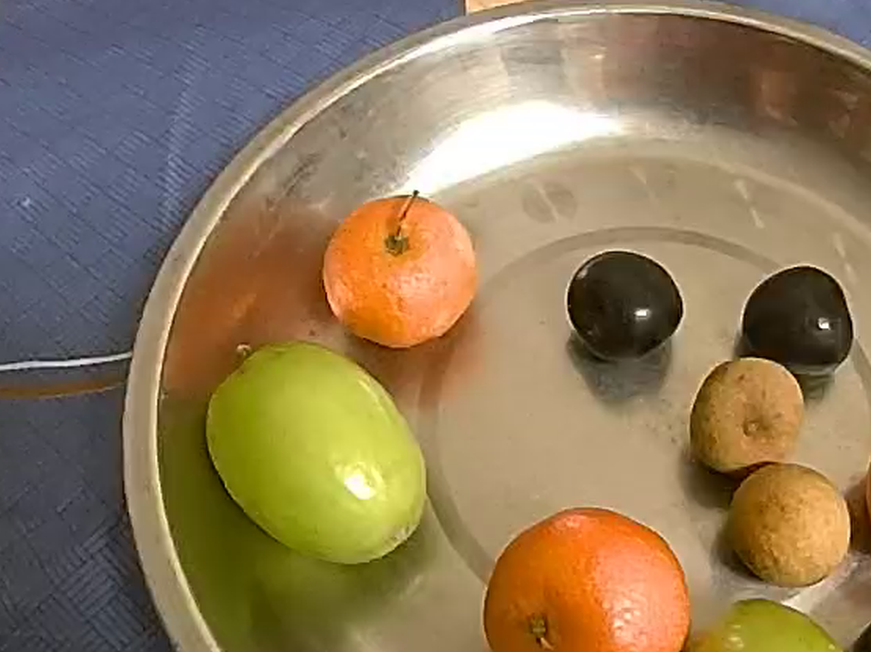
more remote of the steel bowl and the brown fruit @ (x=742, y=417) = the steel bowl
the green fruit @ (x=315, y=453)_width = 5.0 cm
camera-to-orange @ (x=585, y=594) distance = 16.7 cm
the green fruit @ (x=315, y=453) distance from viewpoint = 19.1 cm
